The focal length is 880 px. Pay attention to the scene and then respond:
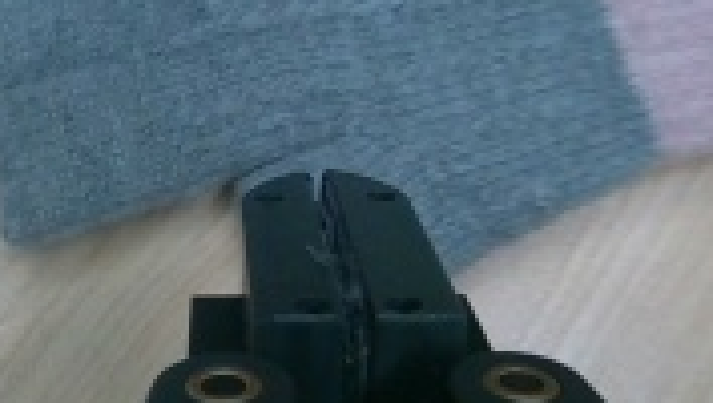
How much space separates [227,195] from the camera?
0.142 m

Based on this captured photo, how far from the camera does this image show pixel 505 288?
150 millimetres

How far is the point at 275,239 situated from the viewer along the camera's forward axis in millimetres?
96

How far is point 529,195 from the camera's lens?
0.471ft

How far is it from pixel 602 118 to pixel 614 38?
14 mm

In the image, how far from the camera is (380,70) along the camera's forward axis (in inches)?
5.70

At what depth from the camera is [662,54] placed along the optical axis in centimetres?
15.2

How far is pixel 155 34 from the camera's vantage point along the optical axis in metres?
0.139

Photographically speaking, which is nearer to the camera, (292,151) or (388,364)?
(388,364)

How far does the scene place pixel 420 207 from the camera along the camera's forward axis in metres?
0.141

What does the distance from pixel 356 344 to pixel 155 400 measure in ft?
0.072

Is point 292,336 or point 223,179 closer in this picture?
point 292,336

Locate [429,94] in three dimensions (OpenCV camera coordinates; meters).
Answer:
(0.011, -0.017, 0.145)

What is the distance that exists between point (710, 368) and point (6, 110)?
0.124m

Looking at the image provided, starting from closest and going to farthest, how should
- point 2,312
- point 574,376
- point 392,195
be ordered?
point 574,376, point 392,195, point 2,312

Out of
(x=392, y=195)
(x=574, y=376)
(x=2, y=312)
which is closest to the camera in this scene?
(x=574, y=376)

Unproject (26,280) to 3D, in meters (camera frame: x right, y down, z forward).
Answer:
(-0.051, 0.012, 0.130)

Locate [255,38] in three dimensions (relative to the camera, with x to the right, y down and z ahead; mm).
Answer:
(-17, -26, 142)

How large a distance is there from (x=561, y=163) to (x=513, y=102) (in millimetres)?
13

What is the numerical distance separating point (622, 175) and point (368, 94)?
4.3 cm

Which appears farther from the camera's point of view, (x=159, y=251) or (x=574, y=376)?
(x=159, y=251)

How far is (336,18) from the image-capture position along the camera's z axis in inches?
5.73
